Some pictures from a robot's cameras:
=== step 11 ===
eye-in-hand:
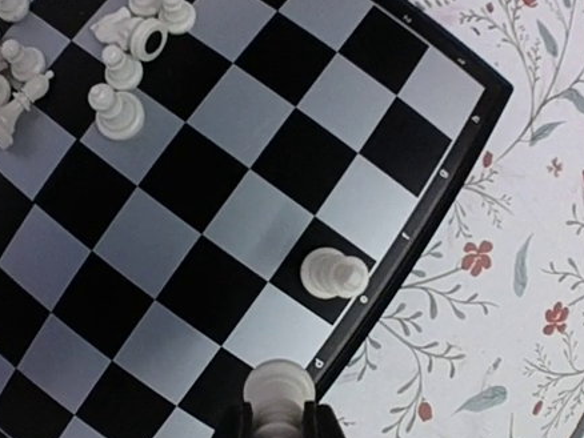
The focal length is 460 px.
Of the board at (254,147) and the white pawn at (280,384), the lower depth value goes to the white pawn.
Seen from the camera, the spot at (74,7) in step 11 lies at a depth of 16.9 centimeters.
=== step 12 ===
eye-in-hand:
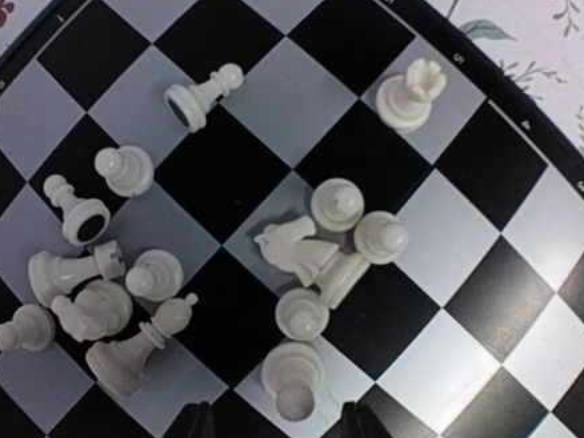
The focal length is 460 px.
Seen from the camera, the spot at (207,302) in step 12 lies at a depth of 13.6 centimeters.
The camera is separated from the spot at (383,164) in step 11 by 18.4 centimeters.
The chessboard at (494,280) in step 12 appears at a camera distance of 13.9 centimeters.
